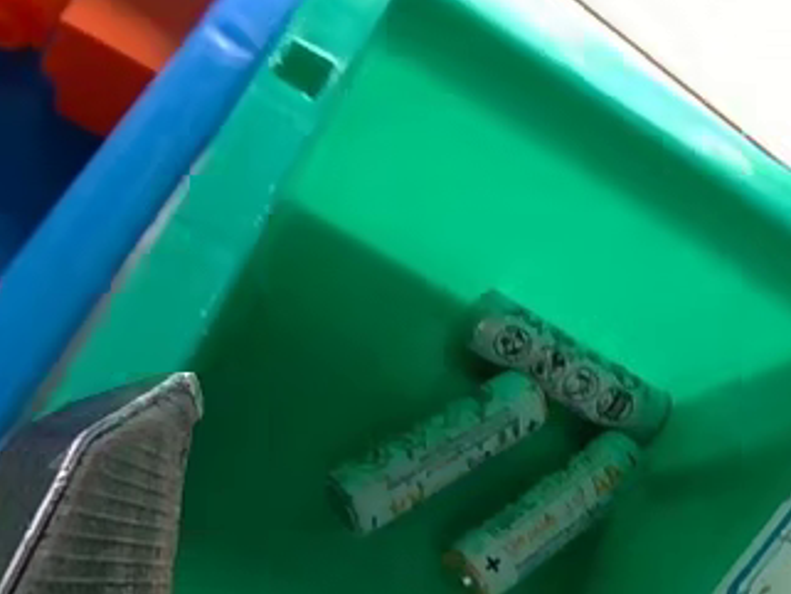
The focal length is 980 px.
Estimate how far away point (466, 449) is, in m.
0.207
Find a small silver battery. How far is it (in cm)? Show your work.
Pixel: (506, 548)
Endpoints: (532, 491), (569, 540)
Apparent size = √((569 - 532)² + (540 - 491)²) = 61 px
True size ≈ 1.3 cm
Depth = focal length × true size / apparent size = 980 × 1.3 / 61 = 20.9 cm
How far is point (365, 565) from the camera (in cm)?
20.2
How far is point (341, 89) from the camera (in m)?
0.140
